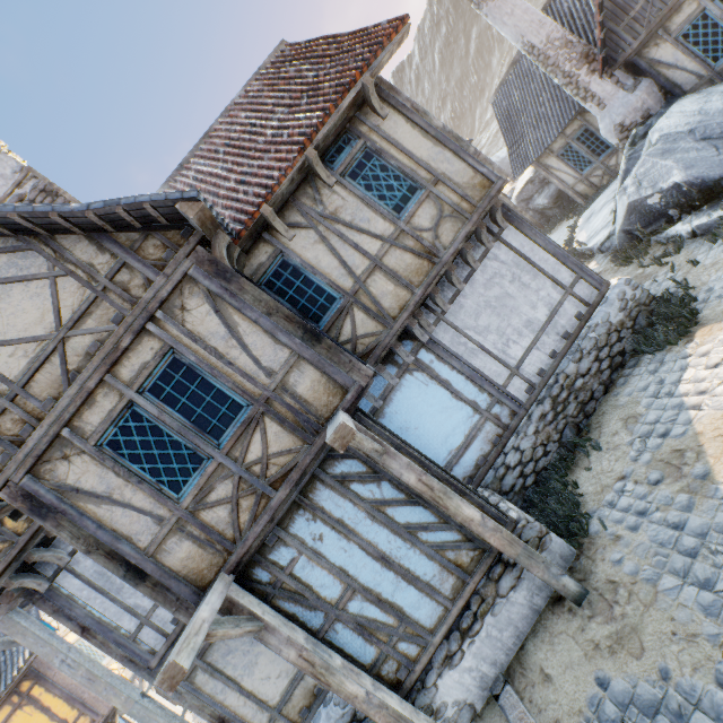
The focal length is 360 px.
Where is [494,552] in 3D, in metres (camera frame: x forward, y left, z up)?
(5.23, -1.92, -2.77)

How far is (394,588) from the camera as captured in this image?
5.14 meters

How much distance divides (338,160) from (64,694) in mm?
18073

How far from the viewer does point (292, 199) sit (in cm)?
625

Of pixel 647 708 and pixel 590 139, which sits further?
pixel 590 139

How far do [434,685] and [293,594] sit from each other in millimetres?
2367

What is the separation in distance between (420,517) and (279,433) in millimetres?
2372

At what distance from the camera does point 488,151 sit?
6012 cm

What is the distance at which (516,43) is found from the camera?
11125 millimetres

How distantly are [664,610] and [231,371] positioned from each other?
5.80m

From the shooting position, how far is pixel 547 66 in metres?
11.1

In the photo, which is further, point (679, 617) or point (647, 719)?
point (679, 617)

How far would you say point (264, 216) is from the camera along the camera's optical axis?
5863mm

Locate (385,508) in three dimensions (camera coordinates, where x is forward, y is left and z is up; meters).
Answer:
(5.19, -0.35, -2.12)

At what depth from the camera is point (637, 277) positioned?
338 inches

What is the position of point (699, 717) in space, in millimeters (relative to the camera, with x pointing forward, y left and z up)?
(3227, -3020, -3181)

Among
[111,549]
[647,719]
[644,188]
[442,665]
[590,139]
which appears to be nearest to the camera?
[647,719]

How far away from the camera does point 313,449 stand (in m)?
4.91

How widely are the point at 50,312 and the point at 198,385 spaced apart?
85.3 inches

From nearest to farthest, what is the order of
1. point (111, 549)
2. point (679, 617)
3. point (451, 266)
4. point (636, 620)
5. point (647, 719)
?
point (647, 719)
point (679, 617)
point (636, 620)
point (111, 549)
point (451, 266)

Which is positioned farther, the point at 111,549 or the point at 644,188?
the point at 644,188

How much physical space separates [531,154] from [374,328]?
13434 millimetres

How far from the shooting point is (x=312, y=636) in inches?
187
